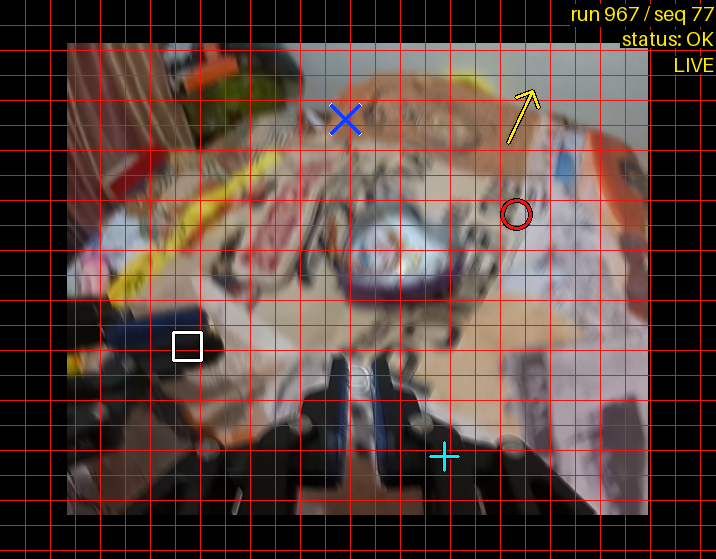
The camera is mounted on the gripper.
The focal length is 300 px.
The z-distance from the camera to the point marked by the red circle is 29 centimetres.
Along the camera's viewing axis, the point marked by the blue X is 49 centimetres out.
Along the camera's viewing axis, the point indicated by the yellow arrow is 90 centimetres out.
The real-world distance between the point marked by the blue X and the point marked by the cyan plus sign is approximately 55 centimetres.
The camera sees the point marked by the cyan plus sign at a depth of 6 centimetres.
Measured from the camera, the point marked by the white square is 12 centimetres away.
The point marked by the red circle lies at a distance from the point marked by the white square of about 33 centimetres.
